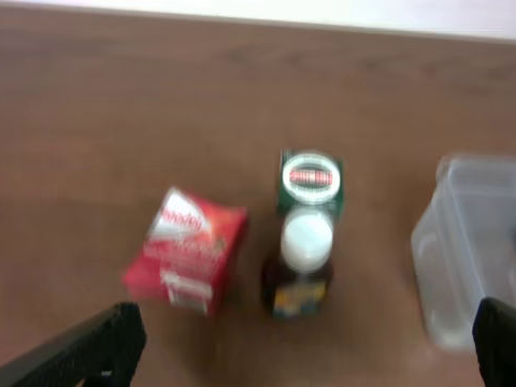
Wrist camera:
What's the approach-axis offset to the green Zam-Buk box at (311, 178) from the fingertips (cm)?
24.0 centimetres.

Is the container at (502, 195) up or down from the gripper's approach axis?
Down.

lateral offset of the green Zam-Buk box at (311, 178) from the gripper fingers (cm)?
Right by 1.0 centimetres.

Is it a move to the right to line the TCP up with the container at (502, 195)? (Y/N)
Y.

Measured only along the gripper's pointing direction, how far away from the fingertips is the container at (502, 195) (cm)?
20.2 centimetres.

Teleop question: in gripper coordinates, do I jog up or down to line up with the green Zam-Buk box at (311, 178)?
Down.

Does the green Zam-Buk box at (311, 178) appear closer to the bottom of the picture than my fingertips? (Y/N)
N.

